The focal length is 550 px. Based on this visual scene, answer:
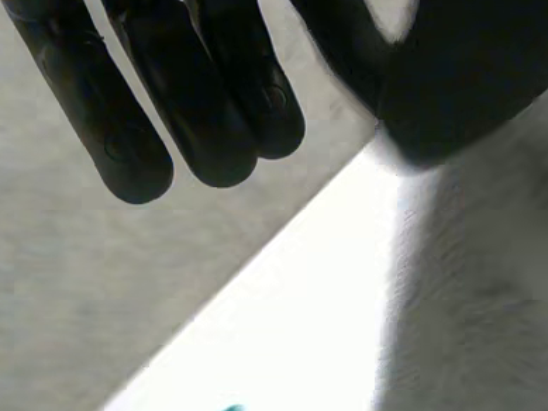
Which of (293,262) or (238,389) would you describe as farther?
(293,262)

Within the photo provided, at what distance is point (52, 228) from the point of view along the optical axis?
0.629 m

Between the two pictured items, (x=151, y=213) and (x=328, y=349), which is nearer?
(x=328, y=349)

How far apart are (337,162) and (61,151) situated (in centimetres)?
36.2

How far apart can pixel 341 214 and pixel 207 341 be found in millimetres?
212

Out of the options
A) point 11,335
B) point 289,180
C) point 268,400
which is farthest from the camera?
point 289,180

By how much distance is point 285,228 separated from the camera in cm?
74.0

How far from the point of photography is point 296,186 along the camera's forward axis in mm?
753

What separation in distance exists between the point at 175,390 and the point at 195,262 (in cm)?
17.1

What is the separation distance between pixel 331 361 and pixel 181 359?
0.787 feet

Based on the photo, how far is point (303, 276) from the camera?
1.962ft

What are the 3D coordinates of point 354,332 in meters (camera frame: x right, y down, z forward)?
(0.067, 0.106, 0.462)

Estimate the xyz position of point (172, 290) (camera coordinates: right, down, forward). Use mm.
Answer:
(-126, 106, 693)

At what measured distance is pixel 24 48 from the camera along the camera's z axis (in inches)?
23.65

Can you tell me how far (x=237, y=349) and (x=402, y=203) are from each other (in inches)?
8.94

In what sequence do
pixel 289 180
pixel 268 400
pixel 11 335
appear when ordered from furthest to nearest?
pixel 289 180
pixel 11 335
pixel 268 400

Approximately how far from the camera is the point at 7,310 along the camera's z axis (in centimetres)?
61.7

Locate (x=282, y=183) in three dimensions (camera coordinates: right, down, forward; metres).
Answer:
(0.012, -0.030, 0.744)

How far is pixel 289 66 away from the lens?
0.735 m

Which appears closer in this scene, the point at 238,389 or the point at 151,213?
the point at 238,389

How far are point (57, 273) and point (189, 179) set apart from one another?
0.188m

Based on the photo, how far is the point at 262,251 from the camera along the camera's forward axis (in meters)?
0.728

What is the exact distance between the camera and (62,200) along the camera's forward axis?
631mm
